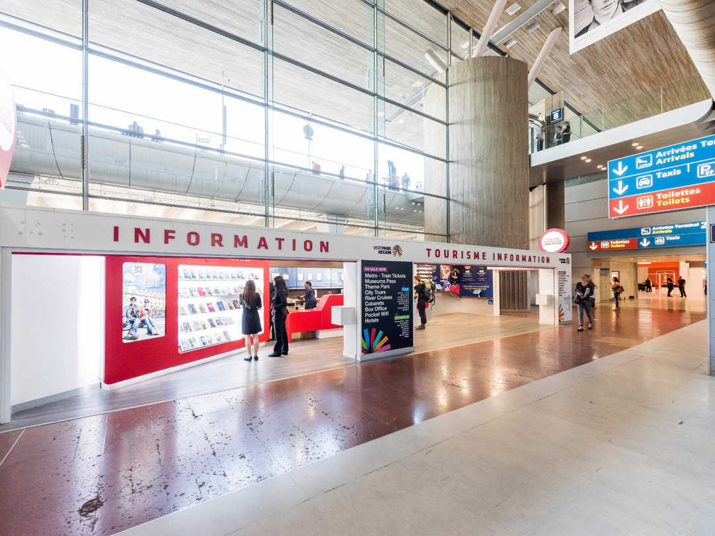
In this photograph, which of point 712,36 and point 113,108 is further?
point 113,108

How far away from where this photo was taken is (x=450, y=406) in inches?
152

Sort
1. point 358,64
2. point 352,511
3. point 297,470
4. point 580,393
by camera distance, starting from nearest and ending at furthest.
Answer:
point 352,511
point 297,470
point 580,393
point 358,64

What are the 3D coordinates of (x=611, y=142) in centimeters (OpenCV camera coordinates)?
(893, -442, 1154)

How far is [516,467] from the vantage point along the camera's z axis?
2.57m

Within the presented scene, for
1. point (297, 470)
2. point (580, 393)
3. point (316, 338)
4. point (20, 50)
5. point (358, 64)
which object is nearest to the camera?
point (297, 470)

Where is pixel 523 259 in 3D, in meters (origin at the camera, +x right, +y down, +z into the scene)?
(4.66, -0.23, 9.22)

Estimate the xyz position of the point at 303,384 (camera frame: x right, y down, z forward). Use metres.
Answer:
(-0.78, 1.66, 4.70)

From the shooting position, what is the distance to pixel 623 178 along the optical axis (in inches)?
232

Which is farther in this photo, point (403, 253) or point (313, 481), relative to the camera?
point (403, 253)

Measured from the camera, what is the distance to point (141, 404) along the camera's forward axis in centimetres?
401

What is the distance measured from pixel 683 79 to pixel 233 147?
535 inches

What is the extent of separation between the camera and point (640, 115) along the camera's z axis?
1103 centimetres

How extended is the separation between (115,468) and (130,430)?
0.74 m

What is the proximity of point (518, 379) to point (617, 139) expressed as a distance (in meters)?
11.1

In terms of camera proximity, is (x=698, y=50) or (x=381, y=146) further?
(x=381, y=146)

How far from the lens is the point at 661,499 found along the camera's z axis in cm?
219

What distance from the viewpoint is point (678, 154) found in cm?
521

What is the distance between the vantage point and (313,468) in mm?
2596

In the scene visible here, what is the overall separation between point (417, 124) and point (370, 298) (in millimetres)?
8789

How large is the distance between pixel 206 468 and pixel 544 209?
709 inches

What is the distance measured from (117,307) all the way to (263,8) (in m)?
7.78

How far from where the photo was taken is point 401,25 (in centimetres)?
1077
